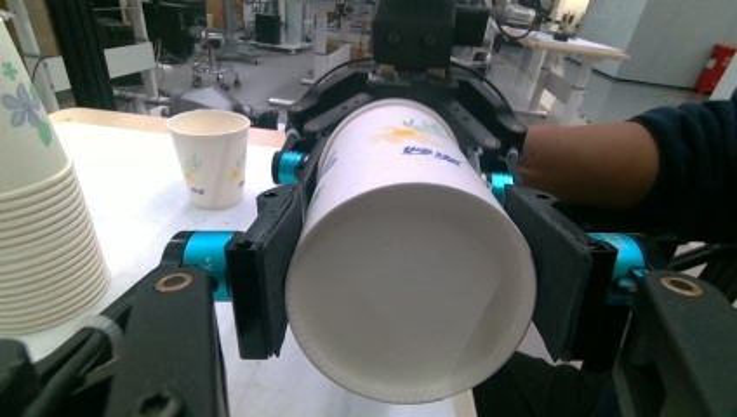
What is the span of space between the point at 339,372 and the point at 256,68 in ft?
13.10

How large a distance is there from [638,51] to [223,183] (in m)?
4.73

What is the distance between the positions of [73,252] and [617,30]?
15.873 feet

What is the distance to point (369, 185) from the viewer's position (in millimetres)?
72

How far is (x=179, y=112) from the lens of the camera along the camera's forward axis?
190.3 centimetres

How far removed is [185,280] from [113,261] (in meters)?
0.28

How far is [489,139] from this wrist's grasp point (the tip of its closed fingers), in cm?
8.7

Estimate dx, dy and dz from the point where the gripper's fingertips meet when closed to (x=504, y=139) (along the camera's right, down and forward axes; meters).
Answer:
(0.057, -0.041, 0.072)

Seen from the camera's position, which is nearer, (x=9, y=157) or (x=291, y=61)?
(x=9, y=157)

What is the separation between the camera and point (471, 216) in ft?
0.23

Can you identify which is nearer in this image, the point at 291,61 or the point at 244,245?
the point at 244,245

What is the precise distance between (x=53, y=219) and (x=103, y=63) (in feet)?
4.03

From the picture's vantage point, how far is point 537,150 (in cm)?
30.7

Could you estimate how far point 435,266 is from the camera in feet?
0.24

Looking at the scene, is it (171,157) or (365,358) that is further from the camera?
(171,157)

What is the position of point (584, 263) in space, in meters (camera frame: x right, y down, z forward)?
(0.038, 0.010, 0.067)

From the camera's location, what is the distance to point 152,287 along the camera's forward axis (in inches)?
2.47

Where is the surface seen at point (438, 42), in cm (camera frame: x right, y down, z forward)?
(3.5, -8.4, 18.9)

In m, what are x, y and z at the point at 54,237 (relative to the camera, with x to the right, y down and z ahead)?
(-0.185, 0.017, 0.221)

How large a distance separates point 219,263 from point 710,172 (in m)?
0.37

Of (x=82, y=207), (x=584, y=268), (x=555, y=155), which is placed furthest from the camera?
(x=555, y=155)

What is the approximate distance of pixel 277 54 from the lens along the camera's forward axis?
4361 mm

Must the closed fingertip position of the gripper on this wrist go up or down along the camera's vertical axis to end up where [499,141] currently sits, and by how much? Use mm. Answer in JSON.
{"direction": "up", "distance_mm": 41}

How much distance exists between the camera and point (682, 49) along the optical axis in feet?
12.28

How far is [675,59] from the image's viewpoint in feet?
12.44

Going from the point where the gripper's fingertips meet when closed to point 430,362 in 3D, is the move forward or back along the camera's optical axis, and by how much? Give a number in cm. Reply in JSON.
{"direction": "back", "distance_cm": 3.1}

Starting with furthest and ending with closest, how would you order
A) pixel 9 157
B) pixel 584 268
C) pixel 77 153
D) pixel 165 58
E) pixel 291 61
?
pixel 291 61 > pixel 165 58 > pixel 77 153 > pixel 9 157 > pixel 584 268
